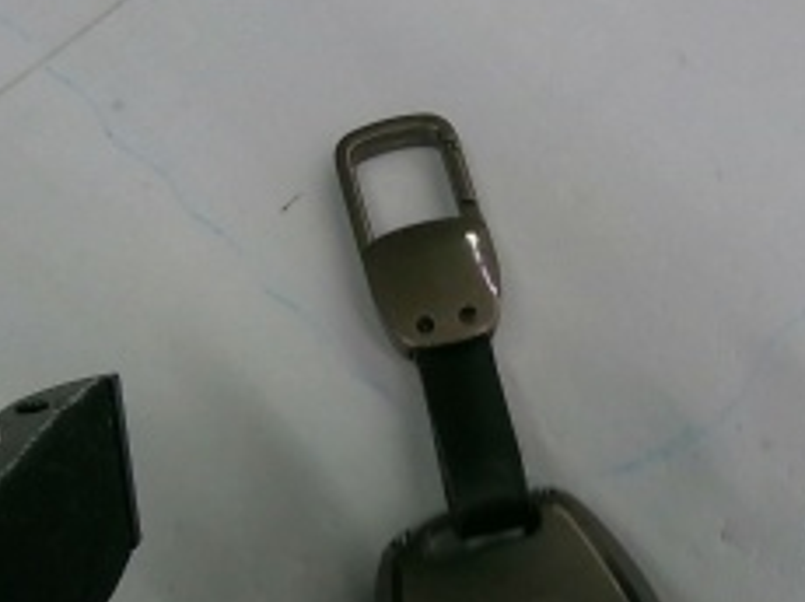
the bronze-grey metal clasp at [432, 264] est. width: 1.9 cm
